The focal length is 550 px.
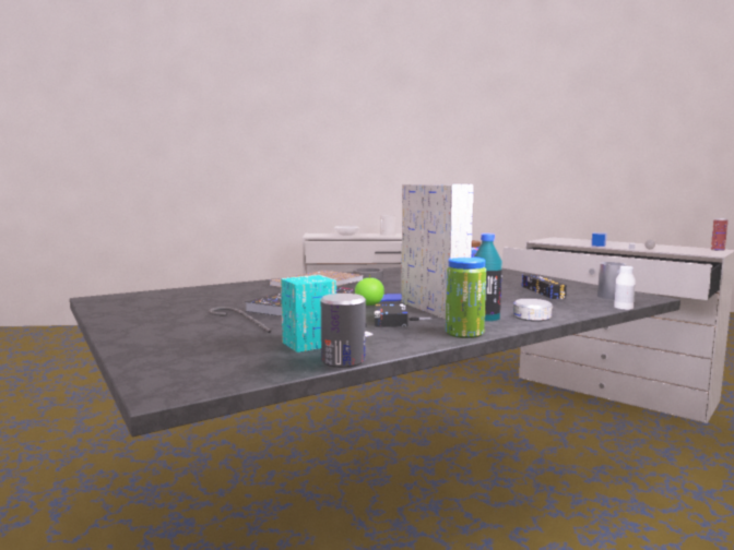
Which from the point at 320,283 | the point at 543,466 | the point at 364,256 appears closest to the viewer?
the point at 320,283

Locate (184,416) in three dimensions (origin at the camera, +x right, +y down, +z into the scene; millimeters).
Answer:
(-245, 191, 760)

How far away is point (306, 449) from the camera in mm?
1965

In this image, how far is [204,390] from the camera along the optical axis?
0.809 metres

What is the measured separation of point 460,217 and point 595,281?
3.853 ft

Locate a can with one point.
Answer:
(343, 330)

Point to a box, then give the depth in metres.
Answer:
[304, 310], 0.976 metres

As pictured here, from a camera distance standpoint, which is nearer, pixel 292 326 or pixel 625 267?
pixel 292 326

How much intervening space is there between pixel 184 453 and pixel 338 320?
134.1cm

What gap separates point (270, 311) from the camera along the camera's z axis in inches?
49.89

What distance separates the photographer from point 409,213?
4.330ft

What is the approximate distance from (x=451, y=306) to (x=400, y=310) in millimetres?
151

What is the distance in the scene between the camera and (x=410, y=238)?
1324 millimetres

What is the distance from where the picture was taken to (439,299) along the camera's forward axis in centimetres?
122.6

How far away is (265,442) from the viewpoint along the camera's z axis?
2.023 metres

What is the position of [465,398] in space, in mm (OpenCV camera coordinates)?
(436, 547, 2389)

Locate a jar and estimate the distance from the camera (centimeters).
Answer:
(465, 297), 104.0 centimeters

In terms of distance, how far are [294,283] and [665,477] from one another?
1466 mm

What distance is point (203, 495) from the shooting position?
1.687 m

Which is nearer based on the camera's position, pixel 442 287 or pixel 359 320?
pixel 359 320
